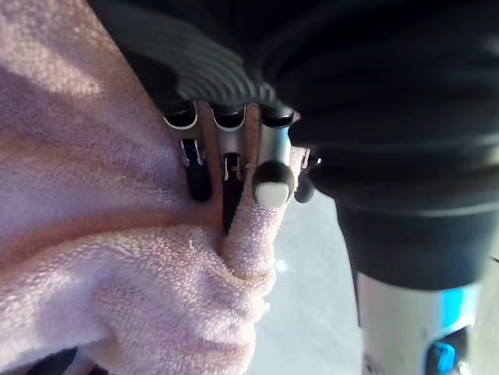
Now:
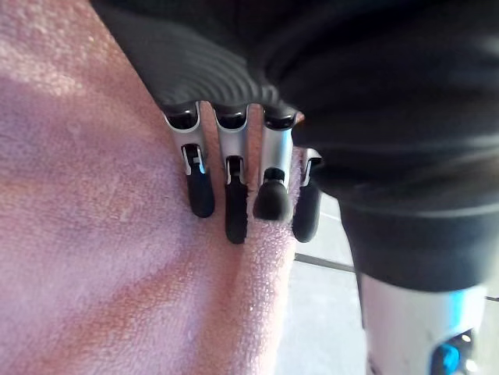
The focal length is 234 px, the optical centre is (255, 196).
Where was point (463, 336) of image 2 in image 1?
on the gripper
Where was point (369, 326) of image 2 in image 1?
on the gripper
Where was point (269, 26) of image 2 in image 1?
on the gripper
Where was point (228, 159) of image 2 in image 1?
on the gripper
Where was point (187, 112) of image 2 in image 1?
on the gripper
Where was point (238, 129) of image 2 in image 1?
on the gripper
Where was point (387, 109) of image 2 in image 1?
on the gripper
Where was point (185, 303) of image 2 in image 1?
hidden
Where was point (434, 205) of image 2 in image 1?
on the gripper
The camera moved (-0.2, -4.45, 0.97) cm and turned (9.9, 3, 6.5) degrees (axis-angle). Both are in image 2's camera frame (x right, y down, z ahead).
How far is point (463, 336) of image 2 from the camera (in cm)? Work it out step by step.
Same point in image 1: it moves with the camera, so can't triangulate
Depth by eye ≈ 6.1 cm
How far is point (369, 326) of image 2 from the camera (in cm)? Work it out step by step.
Same point in image 1: it moves with the camera, so can't triangulate
Depth by eye ≈ 7.8 cm
